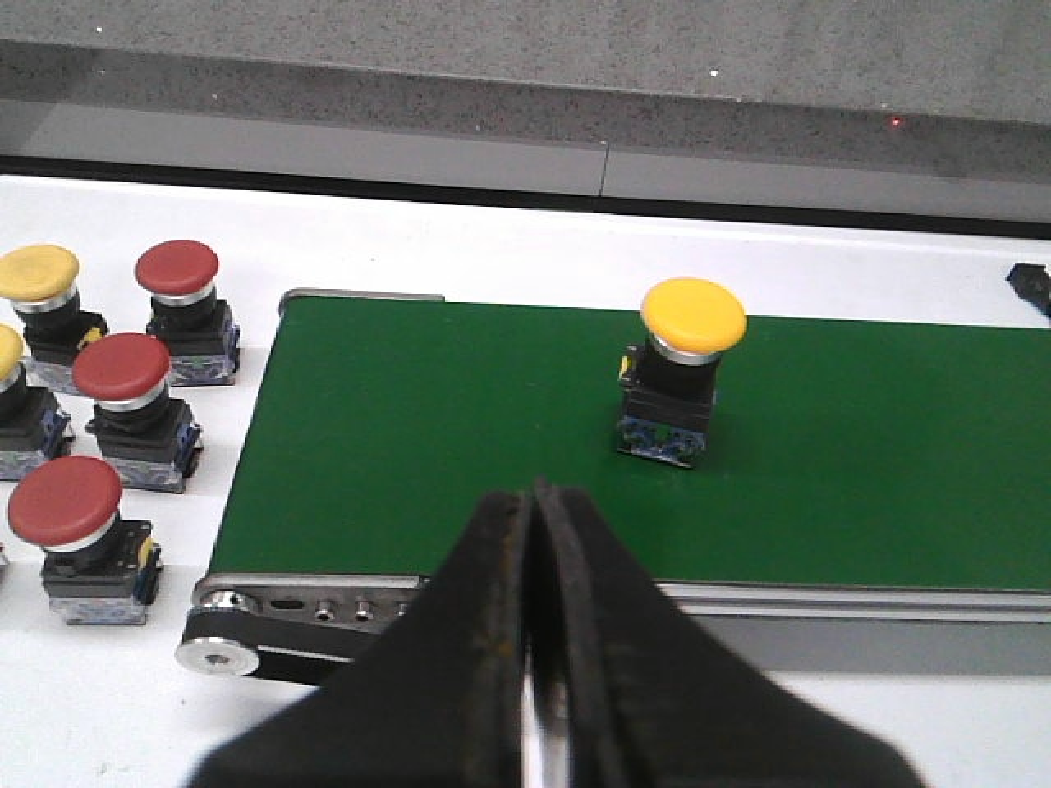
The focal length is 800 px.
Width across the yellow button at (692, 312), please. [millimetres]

37 mm

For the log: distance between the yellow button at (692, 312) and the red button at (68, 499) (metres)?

0.24 m

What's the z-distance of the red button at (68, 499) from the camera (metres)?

0.30 m

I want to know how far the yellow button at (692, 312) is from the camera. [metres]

0.29 m

